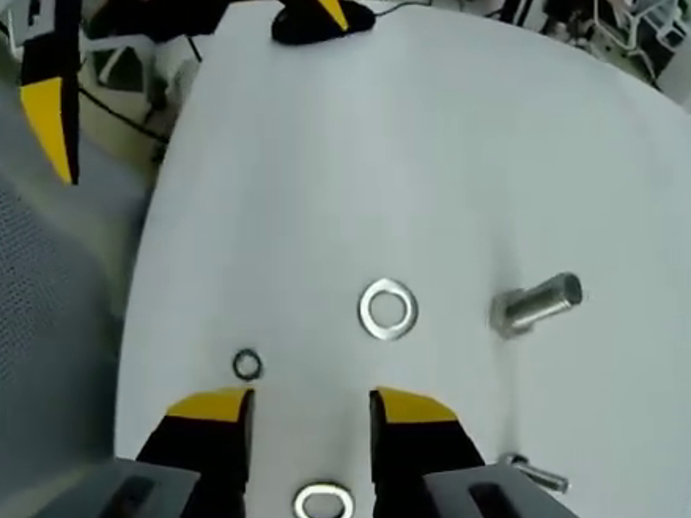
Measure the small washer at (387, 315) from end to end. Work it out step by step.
Physical size ≈ 3.5 cm
Endpoints: (387, 279), (387, 339)
Size in pixels = 339 − 279 = 60 px
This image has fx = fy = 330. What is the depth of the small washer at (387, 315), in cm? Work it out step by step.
Distance = focal length × physical size ÷ size in pixels = 330 × 3.5 ÷ 60 = 19.2 cm
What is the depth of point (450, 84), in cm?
25.0
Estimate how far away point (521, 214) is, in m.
0.199
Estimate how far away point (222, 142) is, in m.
0.240
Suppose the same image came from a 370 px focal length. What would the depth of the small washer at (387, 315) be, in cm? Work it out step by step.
Distance = focal length × physical size ÷ size in pixels = 370 × 3.5 ÷ 60 = 21.6 cm
